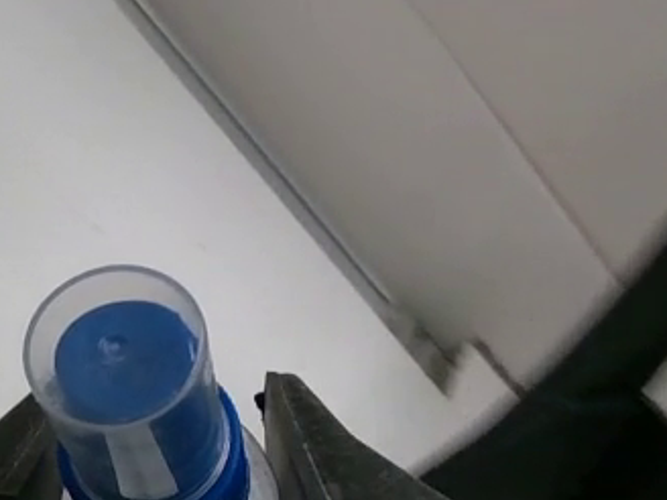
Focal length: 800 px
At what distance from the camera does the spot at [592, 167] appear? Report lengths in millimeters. 667 mm
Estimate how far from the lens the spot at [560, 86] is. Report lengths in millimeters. 645 mm
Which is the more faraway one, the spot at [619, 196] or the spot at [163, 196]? the spot at [619, 196]
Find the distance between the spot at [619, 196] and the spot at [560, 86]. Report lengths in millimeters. 102 mm
